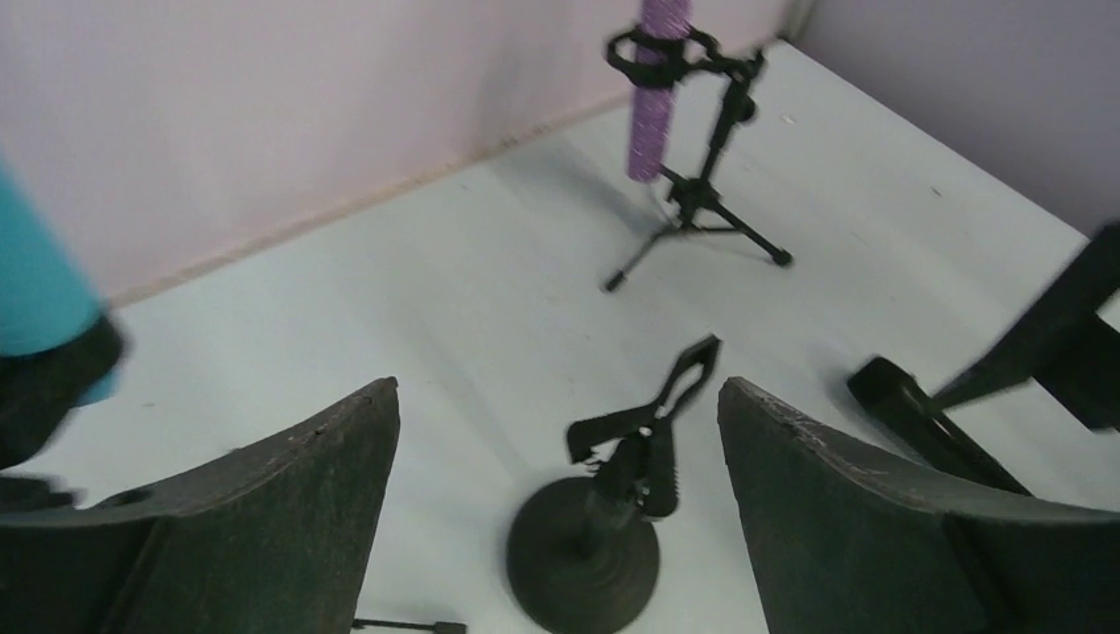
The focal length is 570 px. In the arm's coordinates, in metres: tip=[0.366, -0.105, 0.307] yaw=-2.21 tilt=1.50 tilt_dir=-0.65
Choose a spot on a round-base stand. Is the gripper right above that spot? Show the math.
Round-base stand: pixel (581, 593)
Spot straight below the gripper: (537, 595)
Gap right in the picture ~ 0.029 m
Gap up in the picture ~ 0.001 m
Picture right, in the arm's axes = (cos(yaw), sin(yaw)) = (cos(-2.21), sin(-2.21)) = (-0.597, -0.803)
Picture up, in the arm's axes = (-sin(yaw), cos(yaw)) = (0.803, -0.597)
Move = gap right * picture right + gap up * picture up = 0.029 * (-0.597, -0.803) + 0.001 * (0.803, -0.597) = (-0.017, -0.024) m
Goal = tip + move = (0.366, -0.105) + (-0.017, -0.024) = (0.349, -0.129) m
Distance to move = sqrt((-0.017)**2 + (-0.024)**2) = 0.029 m
Lined up (within 0.02 m)? 0.029 >= 0.02, so no
